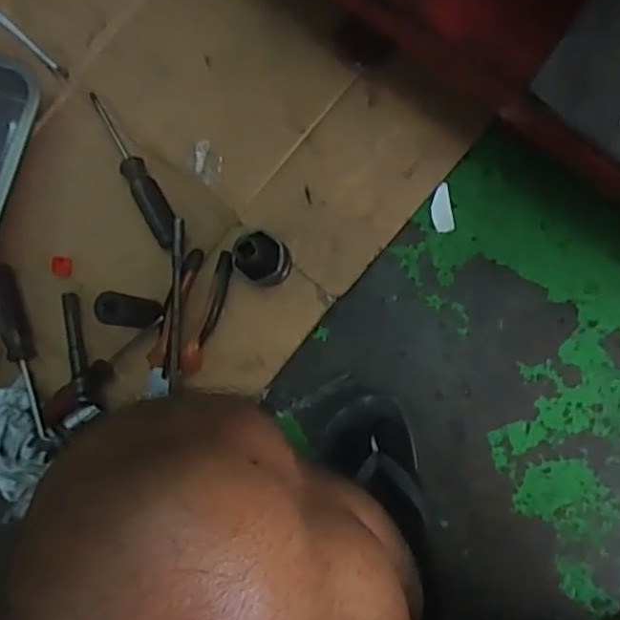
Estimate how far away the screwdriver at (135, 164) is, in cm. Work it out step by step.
Edges: (89, 91), (173, 247)
True size across the line of sight ≈ 18.1 cm
Size in the image = √((173 - 89)² + (247 - 91)²) = 177 px
Focal length ≈ 590 px
Distance from the camera = focal length × true size / size in the image = 590 × 18.1 / 177 = 60.3 cm
